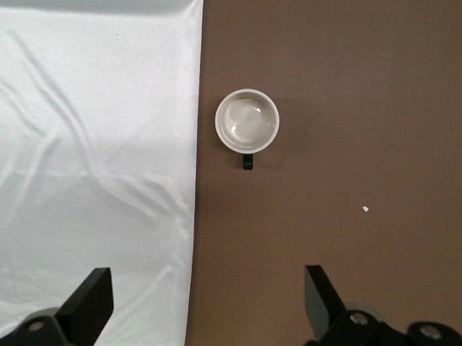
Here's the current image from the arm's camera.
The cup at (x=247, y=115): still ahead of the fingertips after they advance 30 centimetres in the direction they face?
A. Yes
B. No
A. Yes
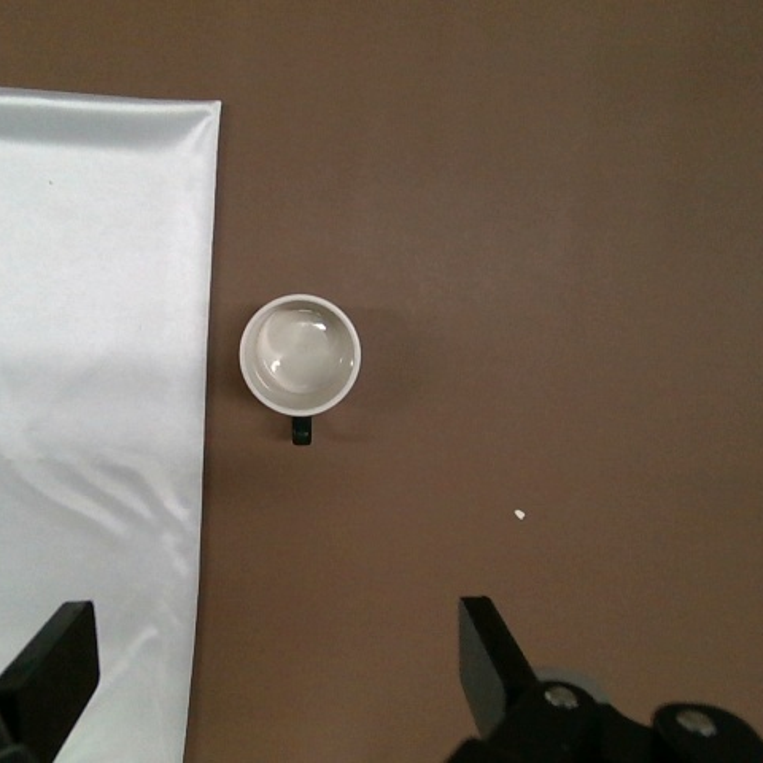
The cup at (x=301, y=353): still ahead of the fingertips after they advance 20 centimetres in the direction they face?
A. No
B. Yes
B. Yes
